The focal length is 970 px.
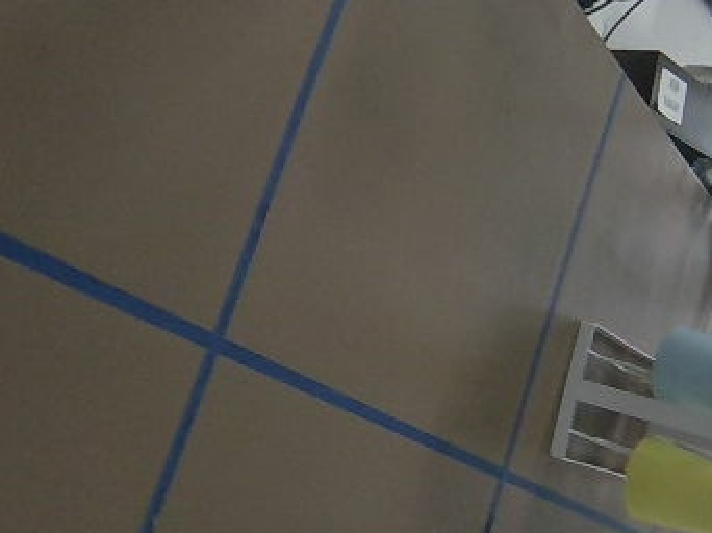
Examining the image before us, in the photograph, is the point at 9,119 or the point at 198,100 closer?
the point at 9,119

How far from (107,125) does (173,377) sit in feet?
0.500

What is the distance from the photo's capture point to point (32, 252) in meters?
0.464

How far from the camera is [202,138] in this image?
53.9 cm

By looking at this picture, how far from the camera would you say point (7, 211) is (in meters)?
0.450

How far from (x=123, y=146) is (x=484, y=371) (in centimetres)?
43.0

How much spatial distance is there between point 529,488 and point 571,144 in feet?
1.048

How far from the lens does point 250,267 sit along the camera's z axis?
587mm

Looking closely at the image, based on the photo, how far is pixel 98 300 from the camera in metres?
0.501

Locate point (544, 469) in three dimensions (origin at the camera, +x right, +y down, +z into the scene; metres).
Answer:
(0.176, 0.190, 0.942)

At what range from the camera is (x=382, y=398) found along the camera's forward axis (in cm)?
71.6

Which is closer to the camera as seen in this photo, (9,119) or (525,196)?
(9,119)

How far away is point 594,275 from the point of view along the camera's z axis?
3.182 feet

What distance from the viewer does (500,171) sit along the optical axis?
80.0cm

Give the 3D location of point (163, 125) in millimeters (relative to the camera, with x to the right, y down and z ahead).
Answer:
(-104, -76, 514)

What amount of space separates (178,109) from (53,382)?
0.158m

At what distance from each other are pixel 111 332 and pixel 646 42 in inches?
36.59

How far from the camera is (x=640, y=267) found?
105.6 centimetres

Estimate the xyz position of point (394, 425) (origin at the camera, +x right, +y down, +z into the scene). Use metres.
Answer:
(0.028, 0.118, 0.737)

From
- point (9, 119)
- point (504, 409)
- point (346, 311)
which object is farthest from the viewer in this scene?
point (504, 409)

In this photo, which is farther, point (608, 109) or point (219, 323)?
point (608, 109)

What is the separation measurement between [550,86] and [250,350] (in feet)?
1.305

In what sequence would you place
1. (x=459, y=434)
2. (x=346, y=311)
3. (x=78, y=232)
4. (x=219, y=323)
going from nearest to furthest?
(x=78, y=232) < (x=219, y=323) < (x=346, y=311) < (x=459, y=434)
